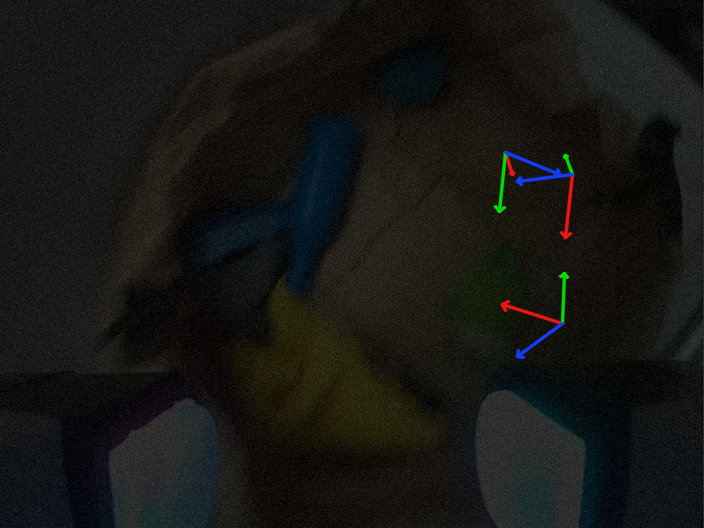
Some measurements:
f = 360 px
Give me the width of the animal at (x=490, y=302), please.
Just about 4 cm.
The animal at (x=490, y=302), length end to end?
I'd guess 7 cm.
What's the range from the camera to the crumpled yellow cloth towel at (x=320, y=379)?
Close to 22 cm.
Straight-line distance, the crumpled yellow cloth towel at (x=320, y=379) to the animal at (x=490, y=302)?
Somewhere around 11 cm.
